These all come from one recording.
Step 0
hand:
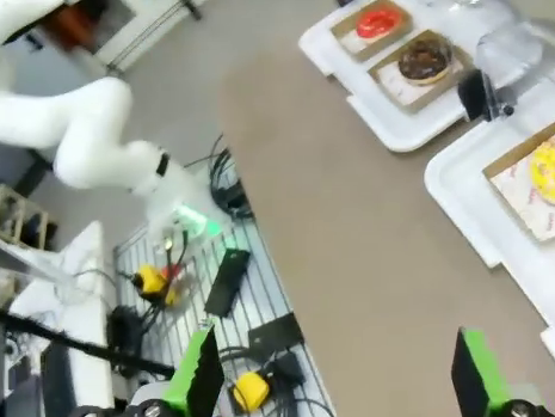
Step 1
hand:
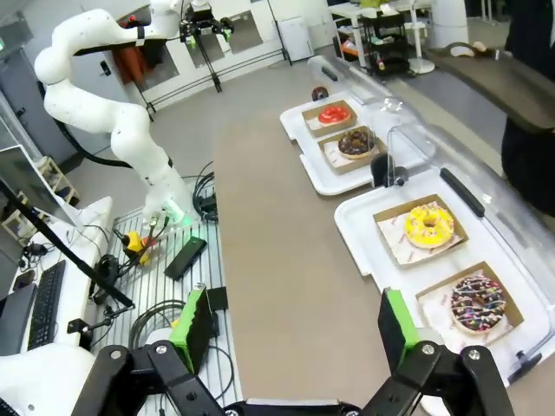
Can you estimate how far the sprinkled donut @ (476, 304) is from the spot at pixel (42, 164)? 356.4 cm
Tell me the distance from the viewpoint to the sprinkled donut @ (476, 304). 39.9 cm
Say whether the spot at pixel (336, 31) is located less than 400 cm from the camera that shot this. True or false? True
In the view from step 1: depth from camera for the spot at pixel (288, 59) 393.0 cm
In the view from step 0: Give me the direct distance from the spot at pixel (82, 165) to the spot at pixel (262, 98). 39.9 cm
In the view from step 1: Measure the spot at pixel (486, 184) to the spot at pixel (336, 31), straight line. 358.5 cm
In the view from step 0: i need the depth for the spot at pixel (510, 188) 50.0 cm
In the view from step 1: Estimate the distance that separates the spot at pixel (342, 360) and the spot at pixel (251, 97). 334.3 cm
